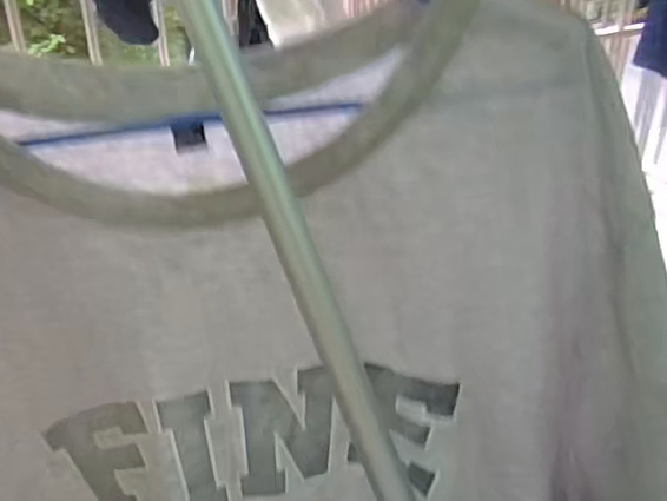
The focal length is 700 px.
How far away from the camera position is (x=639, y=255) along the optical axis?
34.6cm

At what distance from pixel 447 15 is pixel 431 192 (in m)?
0.080

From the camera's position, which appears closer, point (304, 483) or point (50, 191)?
point (50, 191)

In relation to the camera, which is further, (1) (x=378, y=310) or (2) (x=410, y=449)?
(2) (x=410, y=449)

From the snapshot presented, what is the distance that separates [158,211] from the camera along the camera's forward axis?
0.303 meters

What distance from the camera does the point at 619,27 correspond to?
4.669 ft

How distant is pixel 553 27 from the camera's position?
32.5cm

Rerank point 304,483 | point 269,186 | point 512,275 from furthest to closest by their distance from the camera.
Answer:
point 304,483
point 512,275
point 269,186

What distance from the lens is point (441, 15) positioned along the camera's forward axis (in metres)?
0.299

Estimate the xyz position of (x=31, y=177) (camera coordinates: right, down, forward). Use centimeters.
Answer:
(-12.9, -3.1, 28.1)

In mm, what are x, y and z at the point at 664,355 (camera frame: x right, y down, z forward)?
(155, 49, 364)

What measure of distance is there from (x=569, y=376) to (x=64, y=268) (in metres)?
0.275

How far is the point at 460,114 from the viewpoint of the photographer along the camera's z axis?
32.6 centimetres

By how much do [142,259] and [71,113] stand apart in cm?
7.3

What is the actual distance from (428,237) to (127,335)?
0.151m

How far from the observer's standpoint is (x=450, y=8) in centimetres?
29.9

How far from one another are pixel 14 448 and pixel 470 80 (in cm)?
28.1

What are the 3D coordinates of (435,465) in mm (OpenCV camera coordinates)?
(52, 114, 394)

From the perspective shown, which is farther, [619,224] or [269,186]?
[619,224]

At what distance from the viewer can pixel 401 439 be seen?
15.46 inches

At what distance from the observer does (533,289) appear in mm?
364

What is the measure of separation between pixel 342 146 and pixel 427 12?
2.63 inches

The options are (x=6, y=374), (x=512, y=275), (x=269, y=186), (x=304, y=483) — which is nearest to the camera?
(x=269, y=186)
